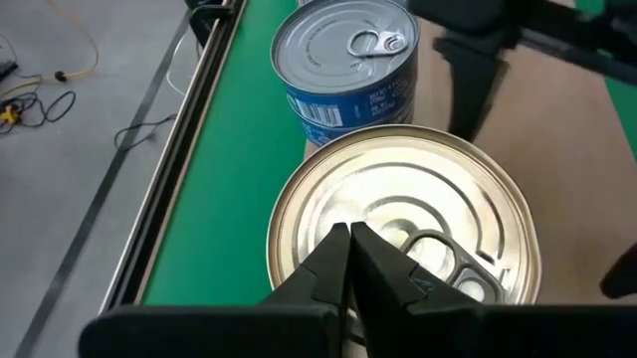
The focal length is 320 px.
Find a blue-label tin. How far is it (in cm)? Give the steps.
Pixel: (346, 68)
Edges: (284, 82), (416, 45)
Size in the image = √((416 - 284)² + (82 - 45)²) = 137 px
Physical size ≈ 7.5 cm
Distance = focal length · physical size / size in the image = 320 · 7.5 / 137 = 17.5 cm
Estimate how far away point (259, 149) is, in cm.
38.1
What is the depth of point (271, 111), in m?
0.399
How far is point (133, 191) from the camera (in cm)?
143.2
